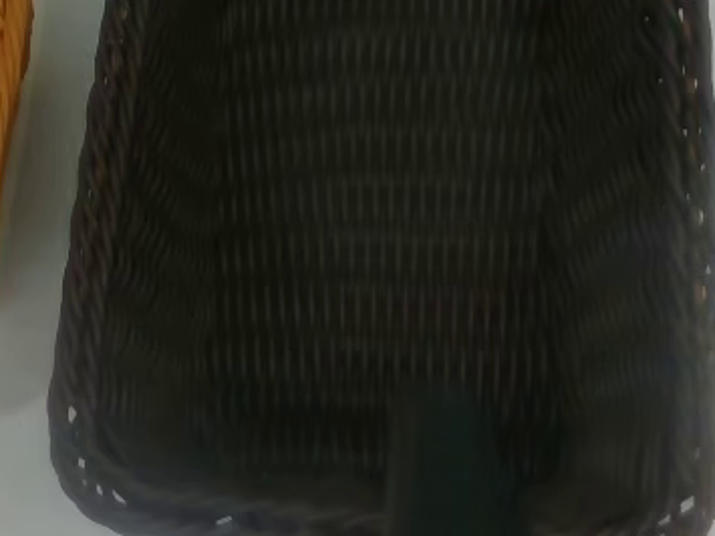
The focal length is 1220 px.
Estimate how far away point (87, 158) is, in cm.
40.8
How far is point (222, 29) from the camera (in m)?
0.520
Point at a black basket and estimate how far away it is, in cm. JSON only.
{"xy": [401, 150], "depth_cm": 48.6}
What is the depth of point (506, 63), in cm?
49.5
